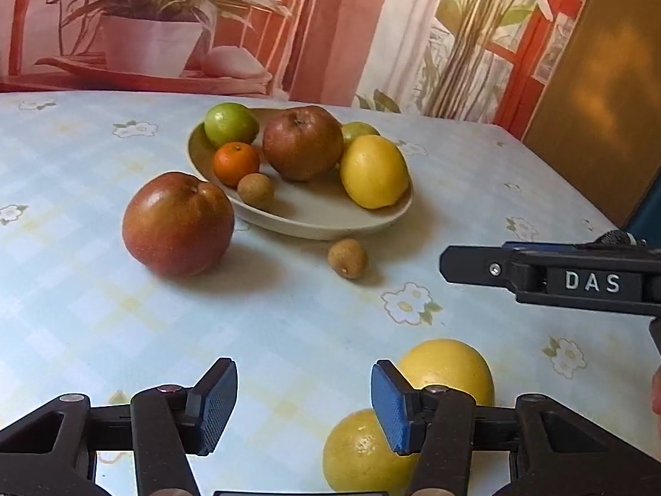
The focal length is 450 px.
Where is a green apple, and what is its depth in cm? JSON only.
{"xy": [228, 122], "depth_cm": 36.1}
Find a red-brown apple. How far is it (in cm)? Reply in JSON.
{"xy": [179, 219], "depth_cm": 24.0}
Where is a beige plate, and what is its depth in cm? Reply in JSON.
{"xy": [318, 208], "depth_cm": 35.6}
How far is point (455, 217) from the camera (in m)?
0.408
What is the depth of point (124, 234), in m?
0.250
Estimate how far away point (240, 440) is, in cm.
20.4
